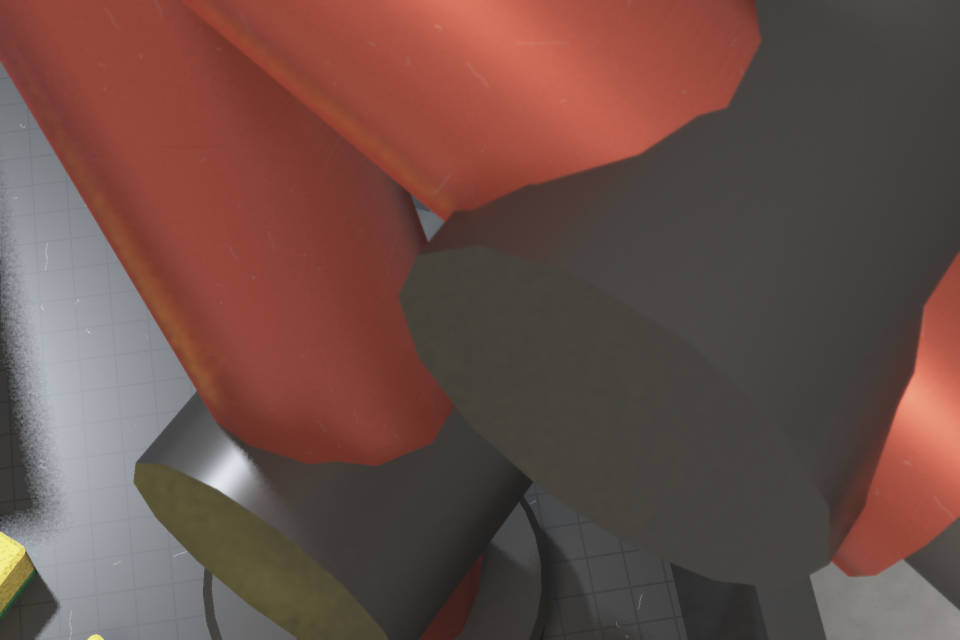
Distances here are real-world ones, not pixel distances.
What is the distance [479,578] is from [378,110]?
379mm

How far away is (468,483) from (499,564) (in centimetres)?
17.6

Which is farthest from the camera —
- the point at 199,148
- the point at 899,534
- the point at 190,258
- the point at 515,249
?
the point at 190,258

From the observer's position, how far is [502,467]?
22.23 inches

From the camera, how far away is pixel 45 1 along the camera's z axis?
0.387 m

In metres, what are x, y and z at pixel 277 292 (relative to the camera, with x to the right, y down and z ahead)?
(-0.054, -0.007, 0.470)

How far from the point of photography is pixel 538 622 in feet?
2.343

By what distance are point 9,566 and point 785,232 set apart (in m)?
0.474

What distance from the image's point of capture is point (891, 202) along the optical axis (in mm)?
351

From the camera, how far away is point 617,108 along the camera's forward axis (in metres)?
0.346

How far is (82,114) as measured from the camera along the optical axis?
418 mm

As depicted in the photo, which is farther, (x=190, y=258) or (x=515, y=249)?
(x=190, y=258)

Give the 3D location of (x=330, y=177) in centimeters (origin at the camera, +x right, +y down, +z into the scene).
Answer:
(-3.9, -3.7, 45.4)

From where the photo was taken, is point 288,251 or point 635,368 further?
point 288,251

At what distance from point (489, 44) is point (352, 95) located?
0.032 m

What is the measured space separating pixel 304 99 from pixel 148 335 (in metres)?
0.455

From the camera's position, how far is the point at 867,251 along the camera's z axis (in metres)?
0.346

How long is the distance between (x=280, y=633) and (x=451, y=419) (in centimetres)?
19.7

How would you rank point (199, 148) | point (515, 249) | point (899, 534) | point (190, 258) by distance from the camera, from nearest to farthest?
point (515, 249) → point (899, 534) → point (199, 148) → point (190, 258)

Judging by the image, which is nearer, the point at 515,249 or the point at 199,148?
the point at 515,249

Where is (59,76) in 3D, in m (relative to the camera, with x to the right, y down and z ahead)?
(-0.098, -0.057, 0.409)

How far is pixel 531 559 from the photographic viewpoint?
72.5 cm

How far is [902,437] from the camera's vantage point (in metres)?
0.359
